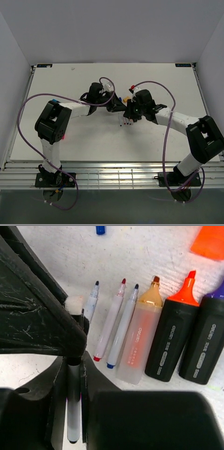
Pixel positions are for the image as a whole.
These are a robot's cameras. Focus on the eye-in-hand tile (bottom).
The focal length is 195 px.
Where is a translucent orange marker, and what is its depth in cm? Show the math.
Location: (140, 335)
Edges: (126, 382), (158, 276)
Size in pixels = √((158 − 126)² + (382 − 276)²) = 111 px
Physical size ≈ 10.3 cm
Depth = focal length × physical size ÷ size in pixels = 195 × 10.3 ÷ 111 = 18.1 cm
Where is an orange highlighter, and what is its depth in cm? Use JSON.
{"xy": [173, 332], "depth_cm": 16.7}
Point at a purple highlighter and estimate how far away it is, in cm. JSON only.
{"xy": [210, 335], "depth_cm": 15.7}
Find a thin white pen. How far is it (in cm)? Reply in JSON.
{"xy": [73, 409], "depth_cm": 12.5}
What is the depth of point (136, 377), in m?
0.19
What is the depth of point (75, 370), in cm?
11.6
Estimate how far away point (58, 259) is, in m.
0.22
